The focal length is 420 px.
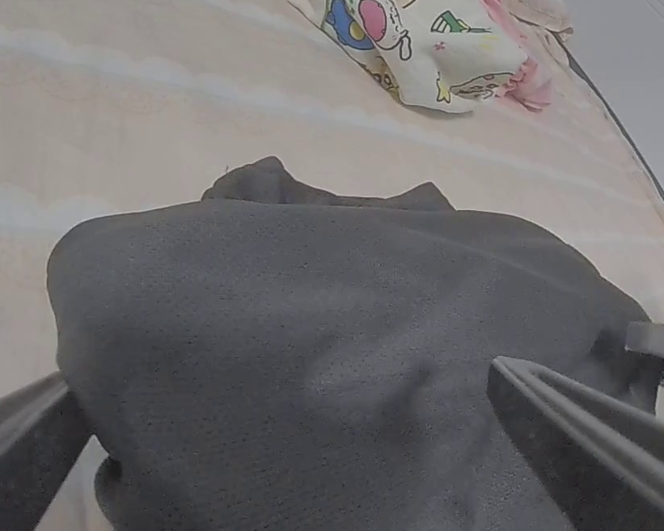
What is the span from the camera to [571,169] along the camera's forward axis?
0.47 metres

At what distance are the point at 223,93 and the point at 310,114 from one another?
53mm

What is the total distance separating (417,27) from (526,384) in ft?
0.83

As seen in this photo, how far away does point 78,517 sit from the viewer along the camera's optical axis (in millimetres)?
97

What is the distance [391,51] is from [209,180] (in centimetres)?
16.5

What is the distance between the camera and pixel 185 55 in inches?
7.15

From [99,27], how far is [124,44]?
15 mm

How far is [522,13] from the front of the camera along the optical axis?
76.3 centimetres

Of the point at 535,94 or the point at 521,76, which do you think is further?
the point at 535,94

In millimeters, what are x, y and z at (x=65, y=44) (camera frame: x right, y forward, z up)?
(-116, 142, 91)

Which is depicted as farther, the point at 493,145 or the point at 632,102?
the point at 632,102

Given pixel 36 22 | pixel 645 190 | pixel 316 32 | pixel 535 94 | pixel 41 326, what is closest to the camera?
pixel 41 326

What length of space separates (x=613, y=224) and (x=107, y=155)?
55.3 cm

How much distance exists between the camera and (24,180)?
117 mm

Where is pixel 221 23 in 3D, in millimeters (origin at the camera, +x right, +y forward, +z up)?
(-63, 208, 138)

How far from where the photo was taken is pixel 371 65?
27.7 centimetres

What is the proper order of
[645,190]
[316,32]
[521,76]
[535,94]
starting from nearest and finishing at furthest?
[316,32]
[521,76]
[535,94]
[645,190]

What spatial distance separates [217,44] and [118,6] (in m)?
0.06

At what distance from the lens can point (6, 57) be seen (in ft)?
0.41

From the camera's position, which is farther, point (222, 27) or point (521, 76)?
point (521, 76)

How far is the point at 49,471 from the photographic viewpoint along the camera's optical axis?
2.87 inches

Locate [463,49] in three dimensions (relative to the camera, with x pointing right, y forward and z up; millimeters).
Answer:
(93, 254, 142)

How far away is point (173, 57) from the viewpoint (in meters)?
0.18
